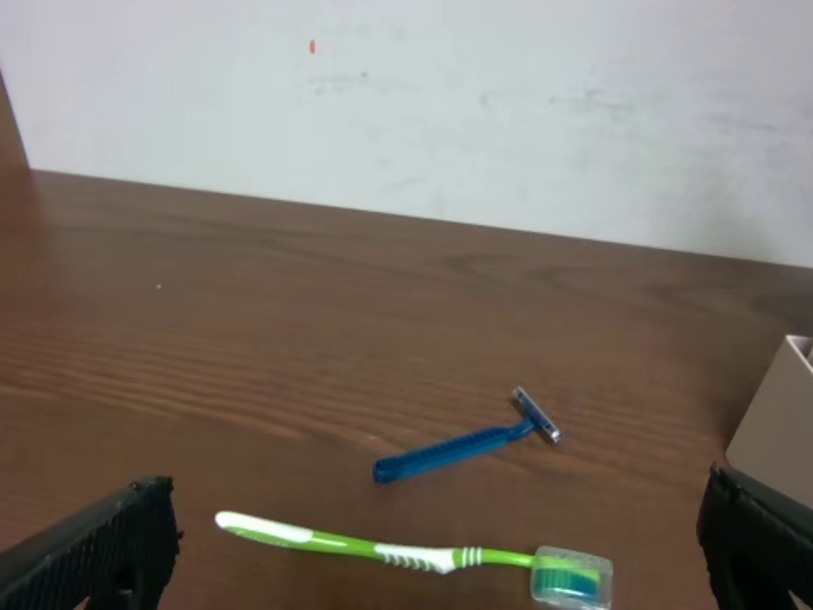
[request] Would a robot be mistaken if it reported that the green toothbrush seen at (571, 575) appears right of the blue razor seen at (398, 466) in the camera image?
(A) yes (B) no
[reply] B
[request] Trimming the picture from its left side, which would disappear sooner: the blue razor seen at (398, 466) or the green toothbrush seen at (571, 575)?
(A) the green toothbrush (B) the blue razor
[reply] B
